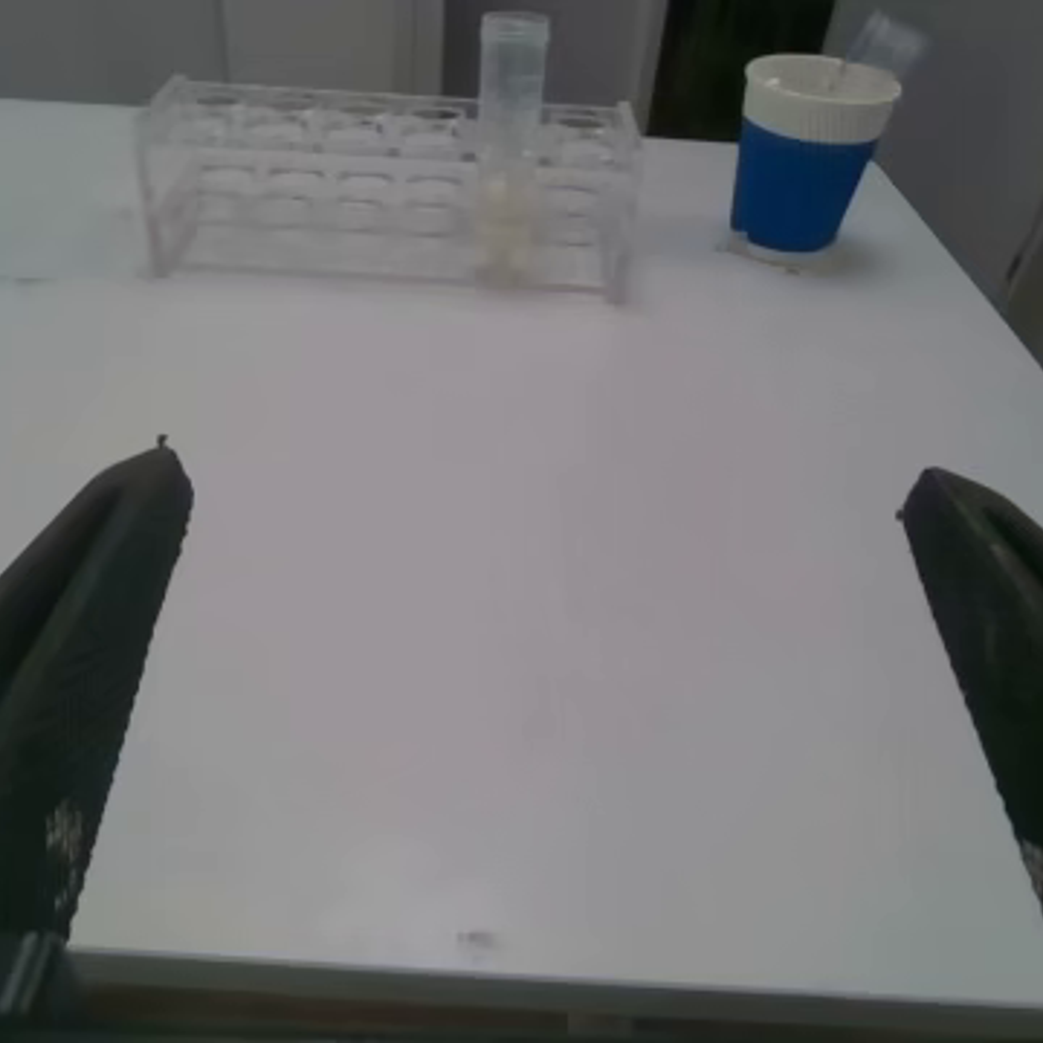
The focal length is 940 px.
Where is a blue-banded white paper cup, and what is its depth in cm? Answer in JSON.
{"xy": [818, 102], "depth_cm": 45.3}
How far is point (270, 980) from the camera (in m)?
0.22
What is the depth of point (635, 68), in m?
1.14
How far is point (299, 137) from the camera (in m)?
0.47
